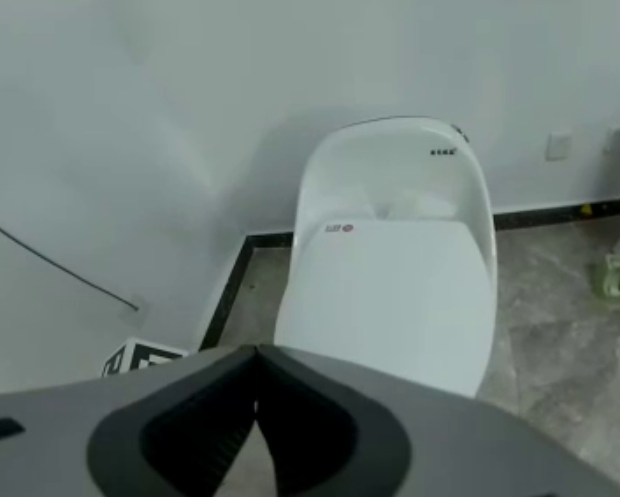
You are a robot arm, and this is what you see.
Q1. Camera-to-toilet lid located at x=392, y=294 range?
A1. about 46.8 centimetres

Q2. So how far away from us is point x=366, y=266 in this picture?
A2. about 51.5 centimetres

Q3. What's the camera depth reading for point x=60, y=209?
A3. about 45.1 centimetres

